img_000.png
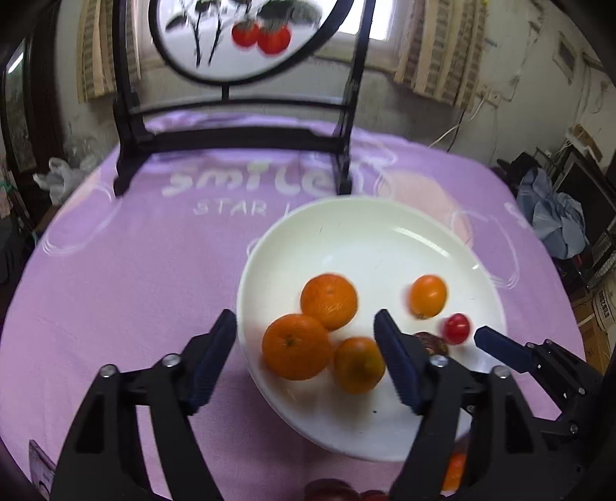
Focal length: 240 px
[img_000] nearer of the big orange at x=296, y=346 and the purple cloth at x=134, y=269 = the big orange
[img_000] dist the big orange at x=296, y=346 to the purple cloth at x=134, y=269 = 186 millimetres
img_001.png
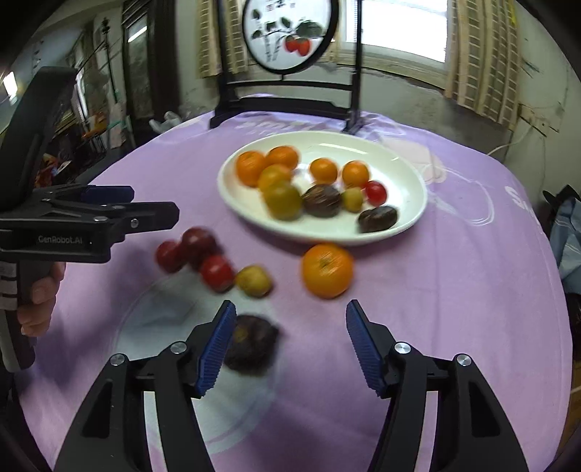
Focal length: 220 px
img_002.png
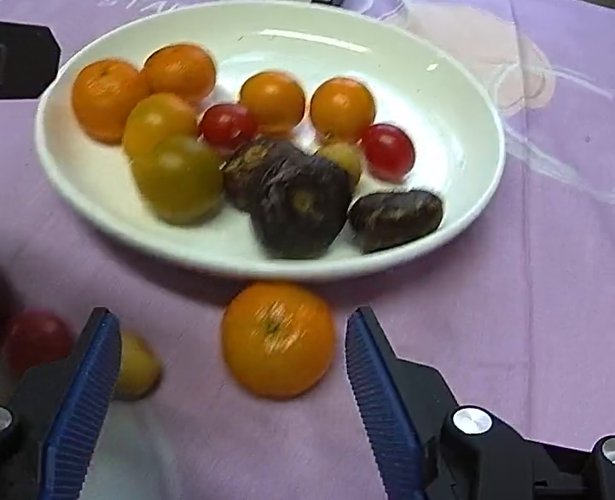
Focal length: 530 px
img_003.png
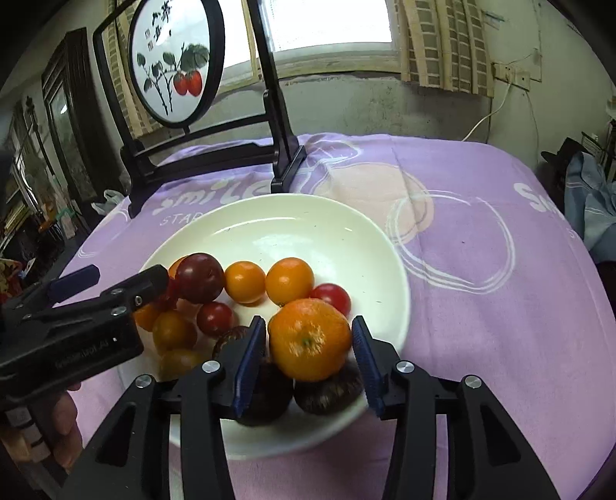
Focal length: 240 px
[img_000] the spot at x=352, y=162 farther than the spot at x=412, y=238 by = 112 millimetres
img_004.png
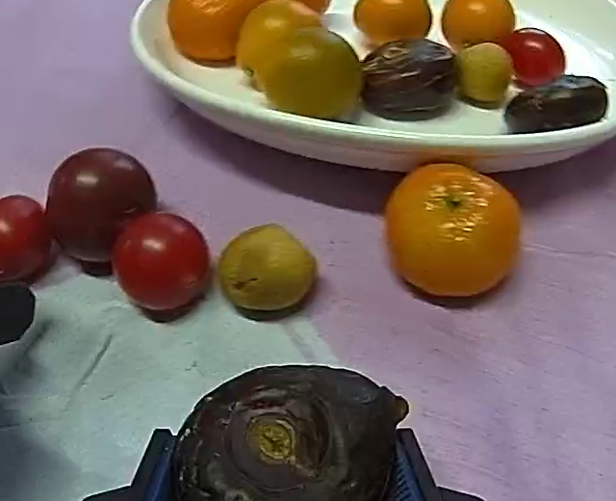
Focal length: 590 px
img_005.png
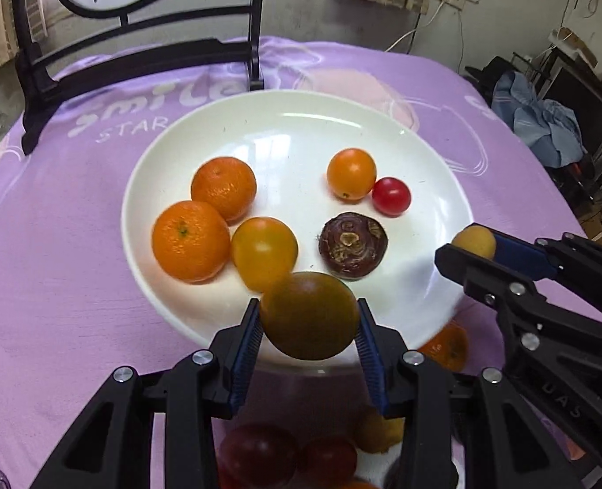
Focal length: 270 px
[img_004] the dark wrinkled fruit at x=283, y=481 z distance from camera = 102 millimetres
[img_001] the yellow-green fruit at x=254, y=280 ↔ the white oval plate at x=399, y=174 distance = 246 millimetres
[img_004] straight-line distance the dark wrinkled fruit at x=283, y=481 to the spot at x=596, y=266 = 143 millimetres
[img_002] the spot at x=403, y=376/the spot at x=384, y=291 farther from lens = the spot at x=384, y=291
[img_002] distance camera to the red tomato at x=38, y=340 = 175 millimetres
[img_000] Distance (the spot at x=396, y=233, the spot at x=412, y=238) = 20 millimetres
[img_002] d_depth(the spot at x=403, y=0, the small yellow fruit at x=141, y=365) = 251 millimetres
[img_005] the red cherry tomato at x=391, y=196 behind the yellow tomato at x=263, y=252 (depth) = 50 millimetres
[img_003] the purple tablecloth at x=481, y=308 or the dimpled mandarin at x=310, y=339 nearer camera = the dimpled mandarin
